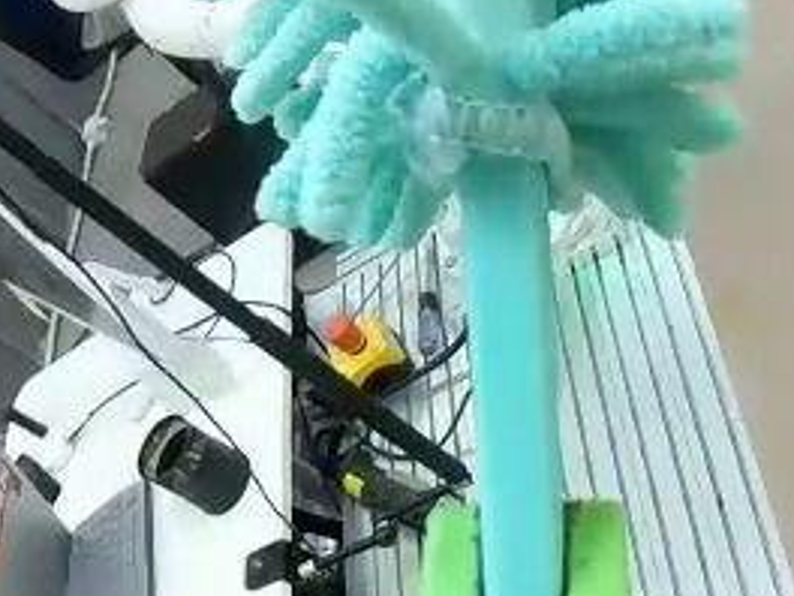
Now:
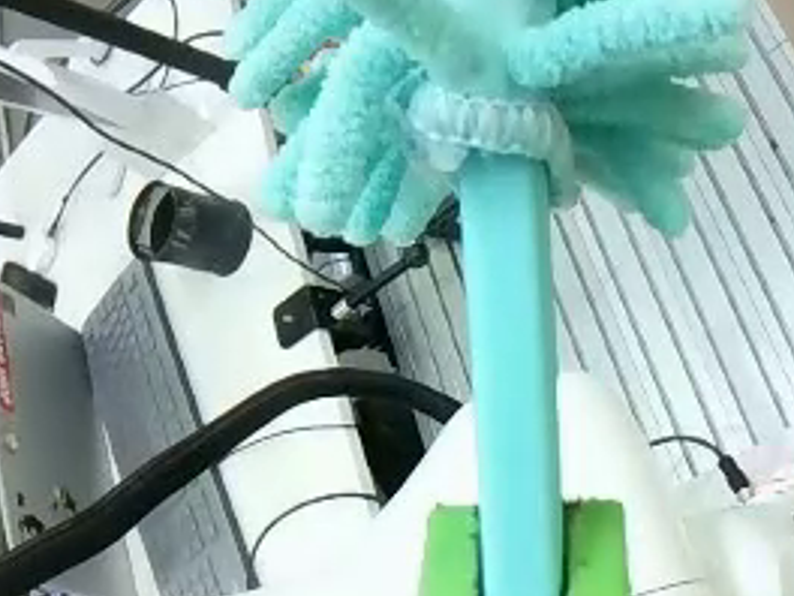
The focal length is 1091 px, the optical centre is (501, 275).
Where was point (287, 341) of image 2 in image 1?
[252, 584]
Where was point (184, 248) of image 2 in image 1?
[185, 479]
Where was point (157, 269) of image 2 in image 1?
[156, 492]
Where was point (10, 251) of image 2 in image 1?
[29, 445]
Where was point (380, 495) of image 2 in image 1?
out of view
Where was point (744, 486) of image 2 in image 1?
out of view
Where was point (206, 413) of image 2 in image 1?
out of view
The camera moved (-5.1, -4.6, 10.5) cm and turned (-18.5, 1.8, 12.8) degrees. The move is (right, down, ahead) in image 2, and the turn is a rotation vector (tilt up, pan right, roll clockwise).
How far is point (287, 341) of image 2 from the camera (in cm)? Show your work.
Same point in image 1: (252, 584)
Lens distortion: too large to triangulate
Estimated depth ≈ 102.4 cm
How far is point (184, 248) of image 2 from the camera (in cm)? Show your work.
Same point in image 1: (185, 479)
Lens distortion: too large to triangulate
Estimated depth ≈ 106.2 cm
